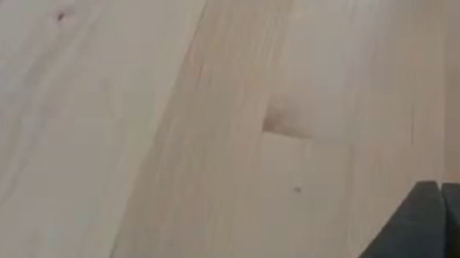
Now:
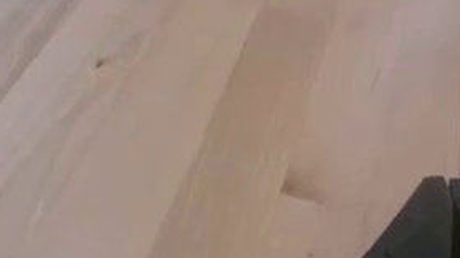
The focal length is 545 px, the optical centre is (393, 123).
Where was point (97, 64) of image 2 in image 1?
[58, 16]
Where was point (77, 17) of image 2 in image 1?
out of view
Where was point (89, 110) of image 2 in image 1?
[54, 63]
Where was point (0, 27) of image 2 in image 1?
out of view
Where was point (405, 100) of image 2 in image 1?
[386, 30]
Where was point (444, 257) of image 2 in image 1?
on the gripper
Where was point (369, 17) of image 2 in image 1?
out of view
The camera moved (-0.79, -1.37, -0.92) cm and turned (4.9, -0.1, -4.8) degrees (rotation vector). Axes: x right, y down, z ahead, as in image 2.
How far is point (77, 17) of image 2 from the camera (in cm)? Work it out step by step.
Match in image 1: out of view, so can't triangulate
Depth ≈ 30.4 cm
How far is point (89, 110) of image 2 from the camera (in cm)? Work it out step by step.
Match in image 1: (54, 63)
Lens distortion: small
Corrected for the turn = (54, 63) rotated by (-4.9, 0.1, 4.8) degrees = (62, 82)
Shift in y = 82 - 110 = -28 px
Pixels from centre = 82 - 123 = -41 px
Depth = (focal length × move down - pixels from centre × move ahead) / shift = (545 × (-1.37) - (-41) × (-0.92)) / (-28) = (-746.65 - 37.72) / (-28) = -784.37 / (-28) = 28.0 cm
